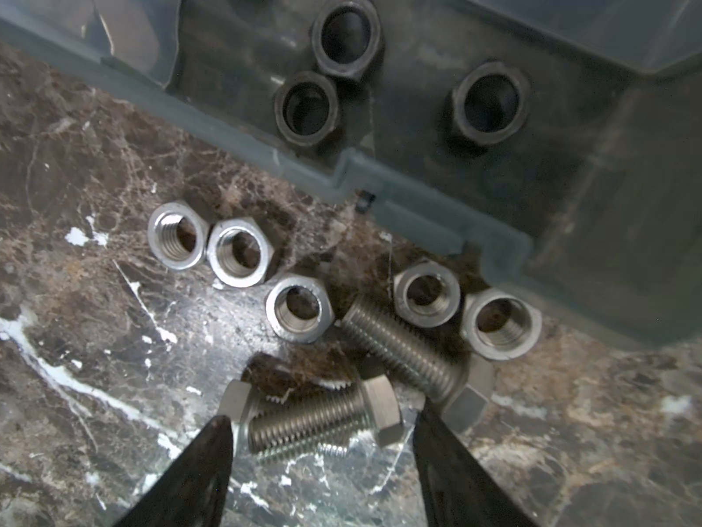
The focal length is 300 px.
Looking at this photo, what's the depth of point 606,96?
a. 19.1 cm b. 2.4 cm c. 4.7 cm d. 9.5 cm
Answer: d
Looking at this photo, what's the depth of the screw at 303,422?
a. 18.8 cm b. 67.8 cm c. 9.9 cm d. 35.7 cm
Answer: c
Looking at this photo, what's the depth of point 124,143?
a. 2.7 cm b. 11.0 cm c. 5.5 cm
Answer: b
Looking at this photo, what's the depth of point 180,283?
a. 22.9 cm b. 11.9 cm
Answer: b
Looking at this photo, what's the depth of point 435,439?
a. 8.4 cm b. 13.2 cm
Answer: a
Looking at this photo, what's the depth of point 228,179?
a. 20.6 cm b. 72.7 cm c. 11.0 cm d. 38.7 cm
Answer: c
